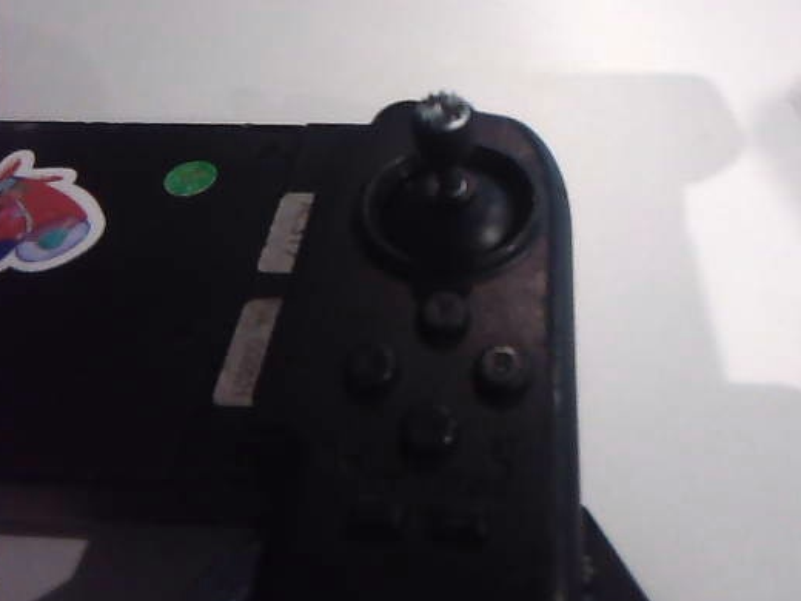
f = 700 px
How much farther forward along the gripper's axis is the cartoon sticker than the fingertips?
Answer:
About 5.2 centimetres
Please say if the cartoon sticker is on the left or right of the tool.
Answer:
Left
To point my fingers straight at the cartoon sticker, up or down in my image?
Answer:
Up
